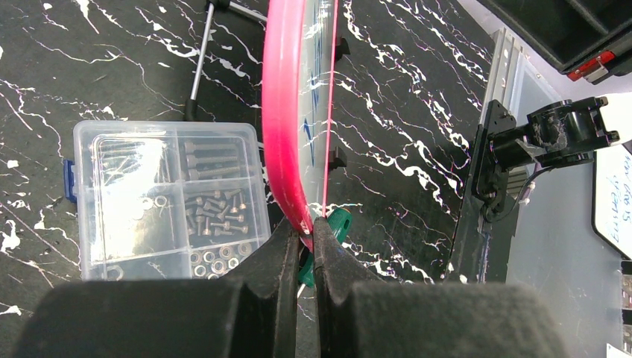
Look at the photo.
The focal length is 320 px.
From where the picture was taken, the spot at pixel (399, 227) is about 401 millimetres away.
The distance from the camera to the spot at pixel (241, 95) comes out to 332 millimetres.
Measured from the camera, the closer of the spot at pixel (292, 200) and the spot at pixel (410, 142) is the spot at pixel (292, 200).
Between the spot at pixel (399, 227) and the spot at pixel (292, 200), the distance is 323 millimetres.
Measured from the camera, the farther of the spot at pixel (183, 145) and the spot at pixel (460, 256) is the spot at pixel (460, 256).
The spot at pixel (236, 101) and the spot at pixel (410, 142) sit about 243 millimetres from each other.
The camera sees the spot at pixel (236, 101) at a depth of 328 millimetres.
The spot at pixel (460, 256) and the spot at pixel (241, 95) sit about 358 millimetres from each other.
